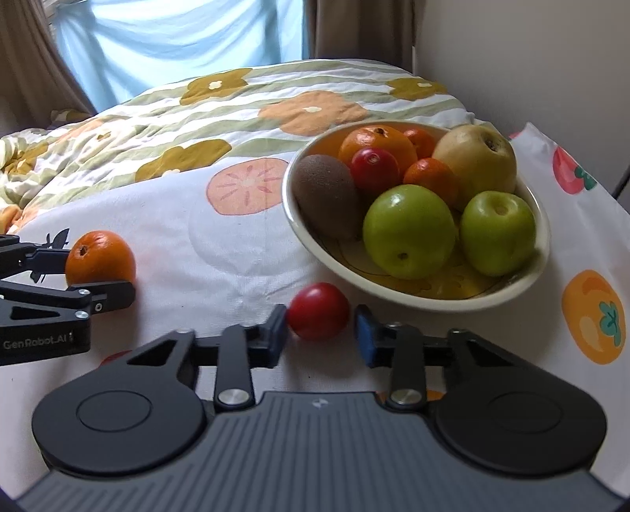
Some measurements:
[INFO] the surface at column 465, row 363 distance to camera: 0.069 meters
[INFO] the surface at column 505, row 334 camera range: 0.153 meters
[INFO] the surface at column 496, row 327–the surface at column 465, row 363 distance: 0.116 meters
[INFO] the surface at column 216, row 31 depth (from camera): 1.093 meters
